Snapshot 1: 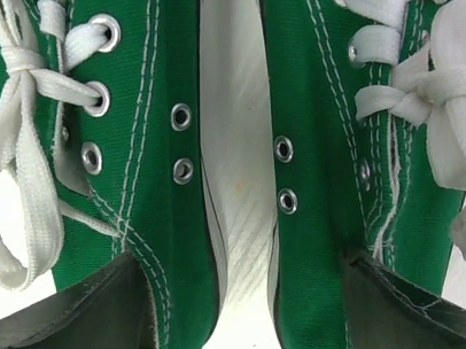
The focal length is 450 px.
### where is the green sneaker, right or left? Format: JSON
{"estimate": "left"}

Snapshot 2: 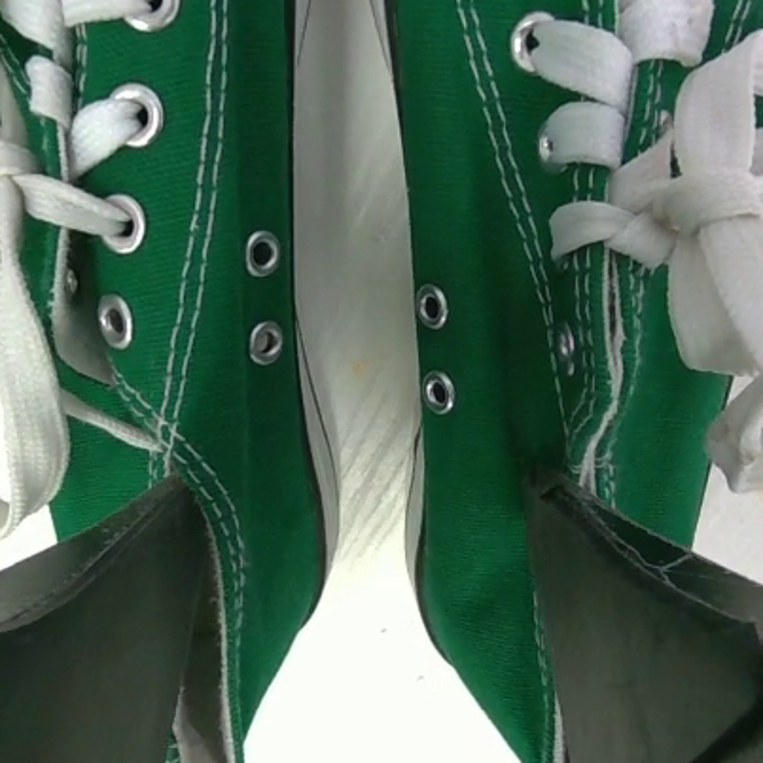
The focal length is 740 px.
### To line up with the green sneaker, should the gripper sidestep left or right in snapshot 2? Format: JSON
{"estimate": "left"}

